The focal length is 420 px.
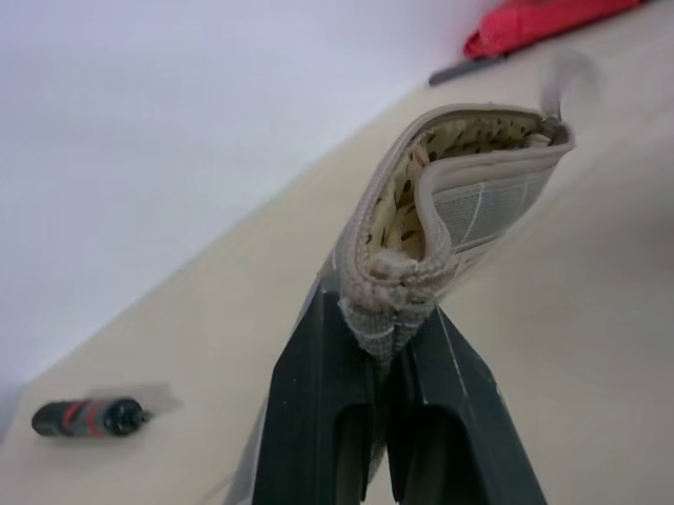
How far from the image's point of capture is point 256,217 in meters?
0.66

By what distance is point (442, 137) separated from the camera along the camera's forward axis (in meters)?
0.11

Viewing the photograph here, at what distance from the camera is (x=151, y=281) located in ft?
2.06

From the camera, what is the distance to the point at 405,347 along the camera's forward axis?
0.208 ft

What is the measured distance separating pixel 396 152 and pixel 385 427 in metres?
0.06

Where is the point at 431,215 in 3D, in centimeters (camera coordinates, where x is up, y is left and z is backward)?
(0.7, -1.8, -7.7)

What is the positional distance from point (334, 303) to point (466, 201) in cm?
5.7

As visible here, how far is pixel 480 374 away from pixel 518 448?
0.43 inches

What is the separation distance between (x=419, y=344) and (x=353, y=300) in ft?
0.04

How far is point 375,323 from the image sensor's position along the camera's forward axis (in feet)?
0.20

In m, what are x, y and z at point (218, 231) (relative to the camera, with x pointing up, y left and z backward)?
(0.034, 0.182, -0.644)

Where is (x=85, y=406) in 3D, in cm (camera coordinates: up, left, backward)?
(-14.5, 23.7, -38.7)

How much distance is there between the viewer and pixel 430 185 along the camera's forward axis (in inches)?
3.47

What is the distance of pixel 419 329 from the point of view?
65 millimetres

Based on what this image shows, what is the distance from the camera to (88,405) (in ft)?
1.27

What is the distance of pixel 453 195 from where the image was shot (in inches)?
4.03

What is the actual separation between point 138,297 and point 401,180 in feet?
2.06
